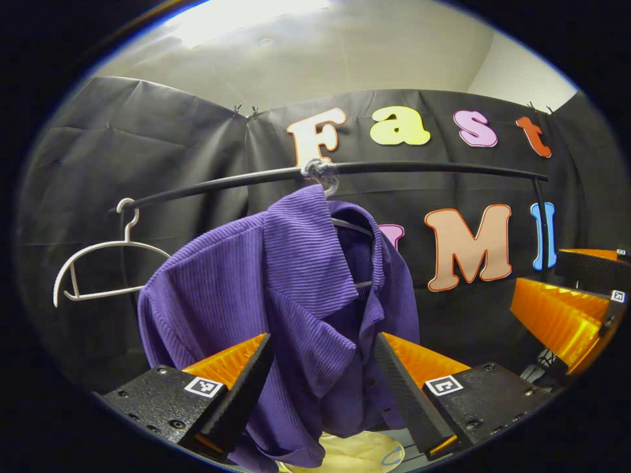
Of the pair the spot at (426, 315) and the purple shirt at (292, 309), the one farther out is the spot at (426, 315).
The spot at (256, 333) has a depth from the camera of 0.15 meters.
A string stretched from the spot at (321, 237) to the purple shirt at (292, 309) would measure 0.08 meters.
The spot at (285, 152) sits 0.80 meters from the camera.
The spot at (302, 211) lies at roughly 0.19 meters from the camera.
